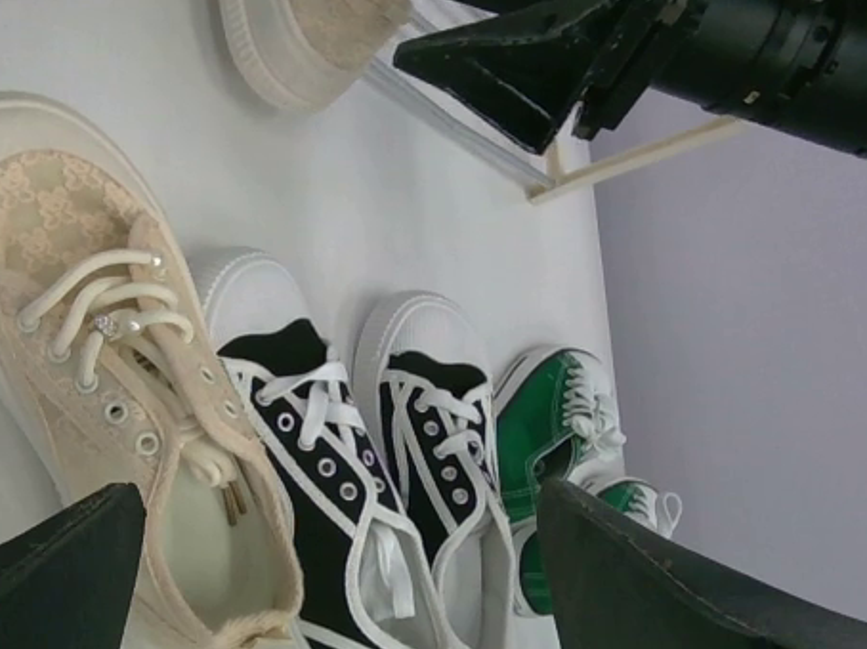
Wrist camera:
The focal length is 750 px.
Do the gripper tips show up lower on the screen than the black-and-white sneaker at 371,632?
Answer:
No.
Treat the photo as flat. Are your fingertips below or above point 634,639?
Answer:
Above.
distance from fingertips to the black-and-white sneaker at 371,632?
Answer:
0.218 m.
